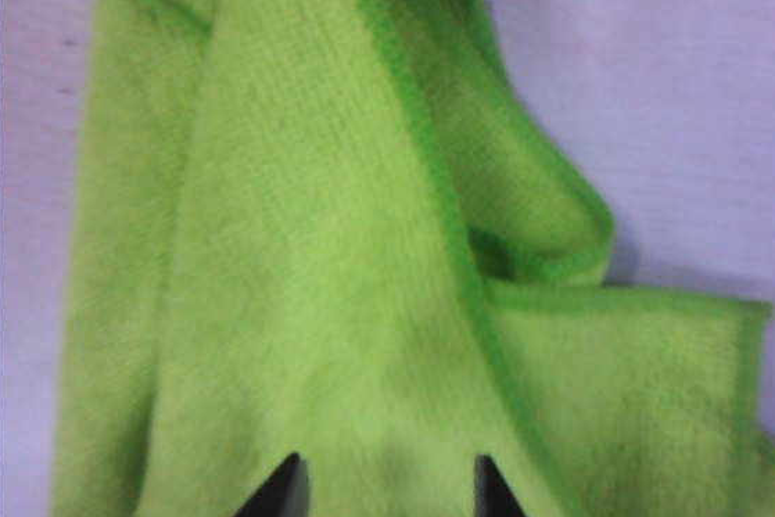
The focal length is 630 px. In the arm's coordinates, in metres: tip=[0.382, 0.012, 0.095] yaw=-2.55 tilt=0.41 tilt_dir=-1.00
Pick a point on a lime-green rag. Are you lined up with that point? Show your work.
Lime-green rag: pixel (343, 293)
Where the gripper would land: (406, 368)
Error right in the picture ≈ -0.015 m
Error up in the picture ≈ 0.016 m
Picture right, in the arm's axes = (cos(yaw), sin(yaw)) = (cos(-2.55), sin(-2.55)) = (-0.830, -0.558)
Picture up, in the arm's axes = (-sin(yaw), cos(yaw)) = (0.558, -0.830)
Move = error right × picture right + error up × picture up = -0.015 × (-0.830, -0.558) + 0.016 × (0.558, -0.830) = (0.021, -0.005) m
Goal = tip + move = (0.382, 0.012) + (0.021, -0.005) = (0.403, 0.007) m
Length of the move = √(0.021² + (-0.005)²) = 0.022 m
Lined up (within 0.02 m)? 0.022 ≥ 0.02, so no
